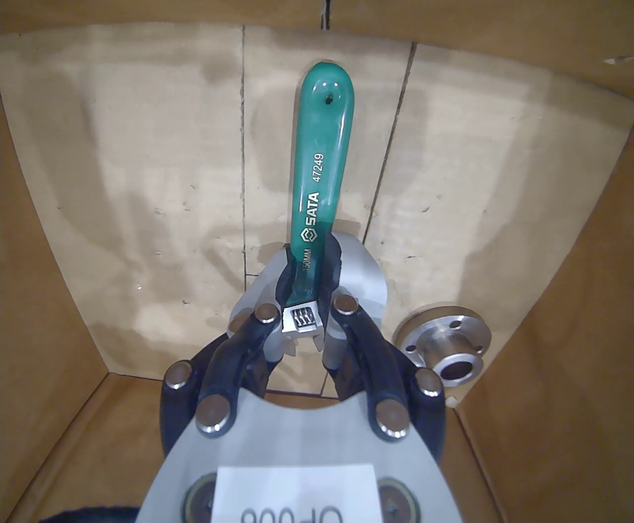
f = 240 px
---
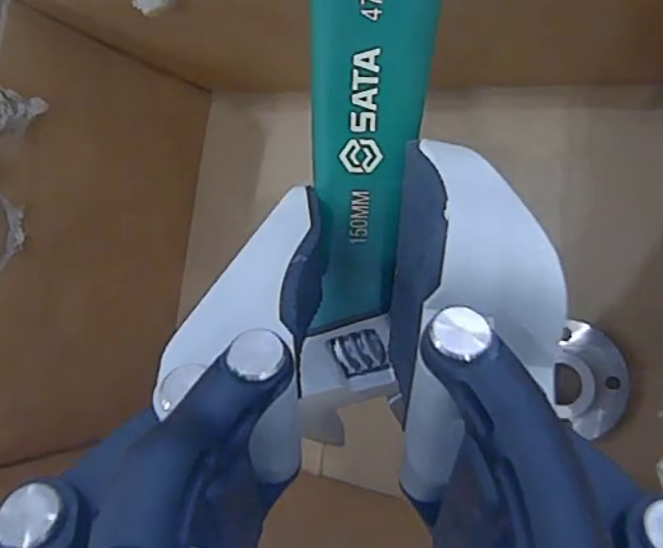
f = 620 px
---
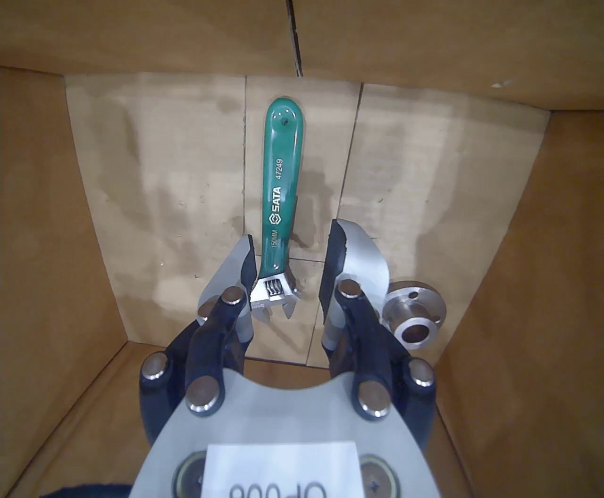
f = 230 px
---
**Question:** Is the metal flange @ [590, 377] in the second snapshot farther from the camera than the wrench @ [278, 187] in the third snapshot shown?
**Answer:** yes

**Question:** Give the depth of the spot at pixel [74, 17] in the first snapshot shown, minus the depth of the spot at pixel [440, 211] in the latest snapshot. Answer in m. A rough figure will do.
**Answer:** -0.07 m

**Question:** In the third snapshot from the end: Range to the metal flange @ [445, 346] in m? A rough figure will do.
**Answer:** 0.13 m

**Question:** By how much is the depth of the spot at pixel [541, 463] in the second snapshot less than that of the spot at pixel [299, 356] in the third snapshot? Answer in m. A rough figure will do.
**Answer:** 0.13 m

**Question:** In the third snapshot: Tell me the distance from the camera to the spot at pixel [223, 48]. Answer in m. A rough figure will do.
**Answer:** 0.08 m

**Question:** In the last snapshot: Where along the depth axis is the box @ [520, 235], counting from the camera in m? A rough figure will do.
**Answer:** 0.13 m

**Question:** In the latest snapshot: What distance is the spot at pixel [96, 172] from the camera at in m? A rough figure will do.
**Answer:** 0.15 m

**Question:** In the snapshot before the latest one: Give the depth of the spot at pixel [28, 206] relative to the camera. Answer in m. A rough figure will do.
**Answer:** 0.30 m

